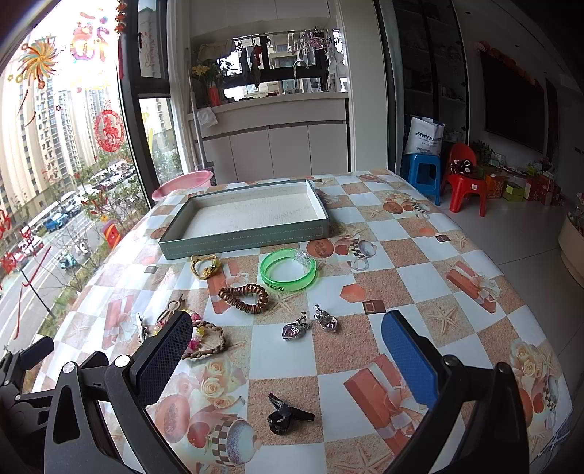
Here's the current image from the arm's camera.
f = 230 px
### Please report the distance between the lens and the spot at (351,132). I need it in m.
1.38

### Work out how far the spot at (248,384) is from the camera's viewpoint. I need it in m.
0.18

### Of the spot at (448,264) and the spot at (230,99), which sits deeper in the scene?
spot at (230,99)

